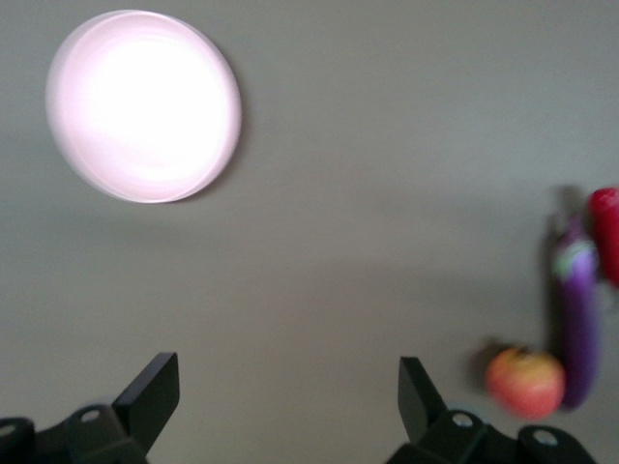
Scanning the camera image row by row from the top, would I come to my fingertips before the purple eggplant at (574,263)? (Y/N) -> N.
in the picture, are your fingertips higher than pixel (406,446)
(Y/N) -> Y.
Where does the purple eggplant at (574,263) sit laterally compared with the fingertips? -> Approximately 0.295 metres to the right.
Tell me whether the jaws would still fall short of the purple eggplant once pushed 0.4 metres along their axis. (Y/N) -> N
